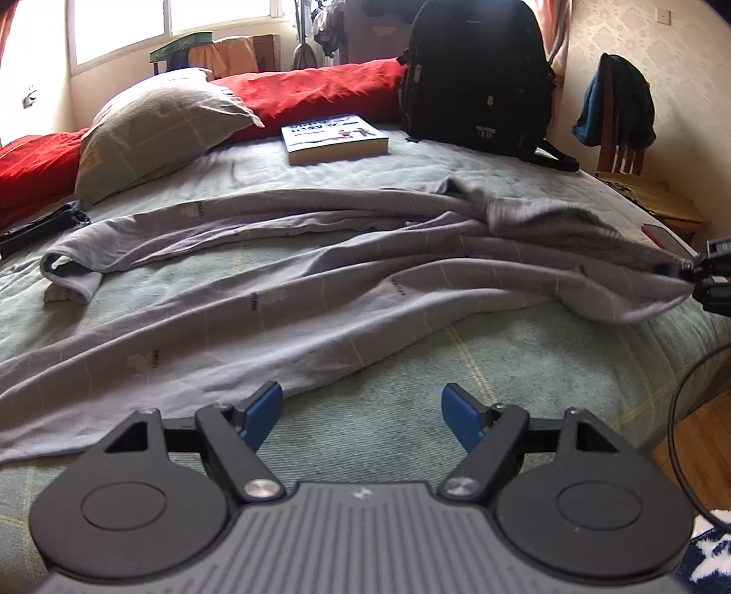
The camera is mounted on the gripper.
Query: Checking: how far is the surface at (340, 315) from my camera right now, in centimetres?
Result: That's 25 cm.
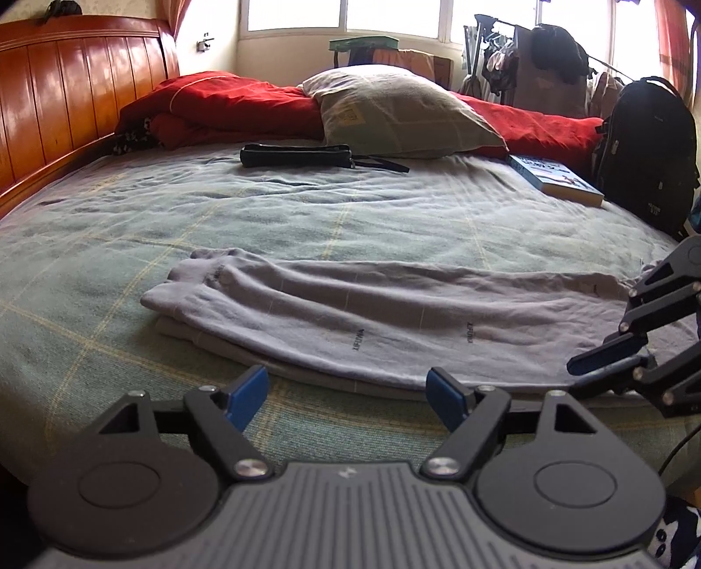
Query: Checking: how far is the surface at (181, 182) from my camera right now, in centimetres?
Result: That's 48 cm.
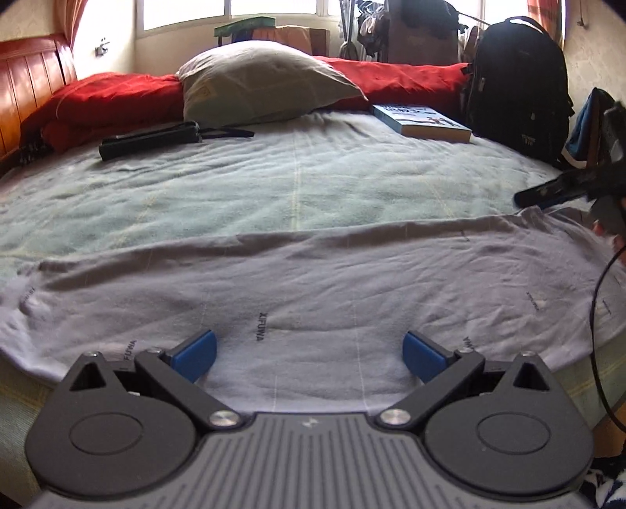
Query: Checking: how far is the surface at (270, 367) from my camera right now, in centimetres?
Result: That's 14 cm.
